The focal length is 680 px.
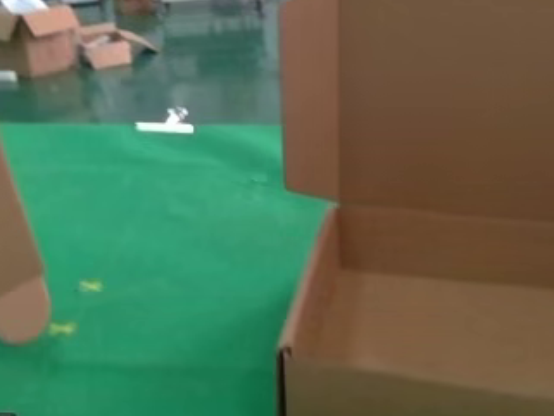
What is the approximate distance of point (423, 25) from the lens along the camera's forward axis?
0.40 m

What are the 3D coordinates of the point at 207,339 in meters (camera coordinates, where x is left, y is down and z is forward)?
(0.043, 0.081, 0.425)

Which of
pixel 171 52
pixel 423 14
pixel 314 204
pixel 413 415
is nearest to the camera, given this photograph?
pixel 413 415

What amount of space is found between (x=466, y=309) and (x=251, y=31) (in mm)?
3533

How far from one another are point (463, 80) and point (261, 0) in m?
3.90

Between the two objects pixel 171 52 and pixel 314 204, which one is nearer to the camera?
pixel 314 204

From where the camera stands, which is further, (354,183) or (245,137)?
(245,137)

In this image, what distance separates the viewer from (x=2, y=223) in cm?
39.9

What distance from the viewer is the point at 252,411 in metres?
0.37

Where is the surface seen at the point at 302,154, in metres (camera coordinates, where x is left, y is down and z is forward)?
(-0.016, -0.035, 0.439)

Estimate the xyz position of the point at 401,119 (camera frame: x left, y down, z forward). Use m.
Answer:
(-0.078, -0.056, 0.430)

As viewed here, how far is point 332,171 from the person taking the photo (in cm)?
45.2

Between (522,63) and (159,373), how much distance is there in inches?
10.98

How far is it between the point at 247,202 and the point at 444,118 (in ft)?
0.71

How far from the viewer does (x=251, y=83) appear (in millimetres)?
2919

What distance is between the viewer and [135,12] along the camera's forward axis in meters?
4.25

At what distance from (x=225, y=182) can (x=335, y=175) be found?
0.19 meters

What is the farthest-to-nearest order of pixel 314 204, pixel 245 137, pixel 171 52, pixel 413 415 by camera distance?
pixel 171 52 → pixel 245 137 → pixel 314 204 → pixel 413 415

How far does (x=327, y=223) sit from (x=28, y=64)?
2.79m

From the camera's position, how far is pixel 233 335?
1.399 feet

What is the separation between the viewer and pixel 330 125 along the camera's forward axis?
43.7 cm

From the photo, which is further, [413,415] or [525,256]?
[525,256]

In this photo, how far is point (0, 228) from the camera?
39.9cm
